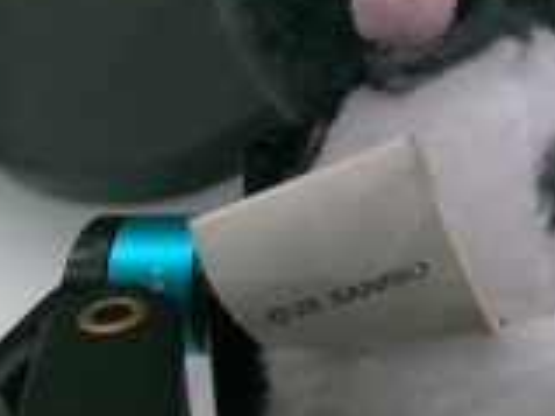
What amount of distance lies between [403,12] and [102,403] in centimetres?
3.9

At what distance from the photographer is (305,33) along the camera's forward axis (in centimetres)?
7.3

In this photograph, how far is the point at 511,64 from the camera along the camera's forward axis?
0.061 metres

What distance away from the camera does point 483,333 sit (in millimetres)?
54

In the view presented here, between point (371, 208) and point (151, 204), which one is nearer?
point (371, 208)

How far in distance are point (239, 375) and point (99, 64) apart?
198 mm

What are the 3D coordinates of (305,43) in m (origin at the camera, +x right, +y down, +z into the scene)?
(0.003, -0.016, 0.073)

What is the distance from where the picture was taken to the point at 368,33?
0.066m

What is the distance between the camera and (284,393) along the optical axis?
0.215ft

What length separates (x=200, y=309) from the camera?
87mm

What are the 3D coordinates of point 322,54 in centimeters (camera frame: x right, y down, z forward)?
(0.5, -1.5, 7.3)

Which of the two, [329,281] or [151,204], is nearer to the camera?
[329,281]

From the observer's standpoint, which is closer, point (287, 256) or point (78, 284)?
point (287, 256)

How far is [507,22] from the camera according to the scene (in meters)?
0.062

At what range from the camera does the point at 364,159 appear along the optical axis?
5.2cm

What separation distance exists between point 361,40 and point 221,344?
0.037 m

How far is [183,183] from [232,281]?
0.178 metres

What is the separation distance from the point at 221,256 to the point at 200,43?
0.685ft

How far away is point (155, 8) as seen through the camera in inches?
10.54

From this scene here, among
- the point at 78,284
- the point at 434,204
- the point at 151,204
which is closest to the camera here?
the point at 434,204

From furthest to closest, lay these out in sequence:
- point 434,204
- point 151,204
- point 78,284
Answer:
point 151,204, point 78,284, point 434,204

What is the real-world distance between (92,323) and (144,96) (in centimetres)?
19.1

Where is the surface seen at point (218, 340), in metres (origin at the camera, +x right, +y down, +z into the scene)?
(-0.006, 0.014, 0.087)
